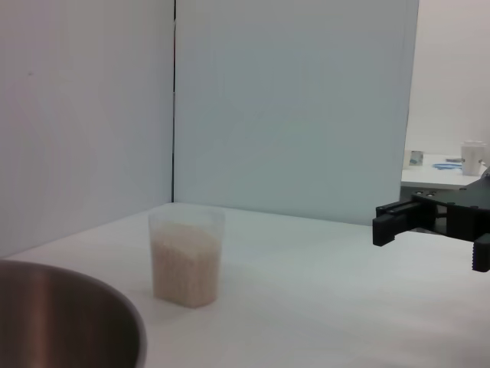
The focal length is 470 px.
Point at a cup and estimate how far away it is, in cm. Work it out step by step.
Position in the image: (186, 231)
Edges: (150, 252), (220, 259)
Size in pixels = √((220 − 150)² + (259 − 252)²) = 70 px
Real size ≈ 6.4 cm
Depth = focal length × real size ÷ size in pixels = 470 × 6.4 ÷ 70 = 43.0 cm
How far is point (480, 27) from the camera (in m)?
1.69
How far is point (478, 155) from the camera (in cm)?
144.4
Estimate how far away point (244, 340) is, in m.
0.36
